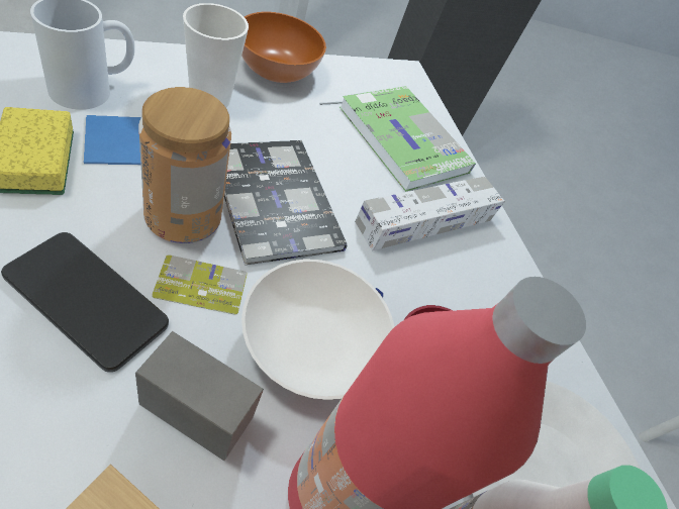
the cup near <213, 54> or the card near <200, 285> nearer to camera the card
Depth reading at the bowl near <282, 46>? 79.2cm
What distance is there between the cup near <213, 54> and the bowl near <282, 46>? 21.4cm
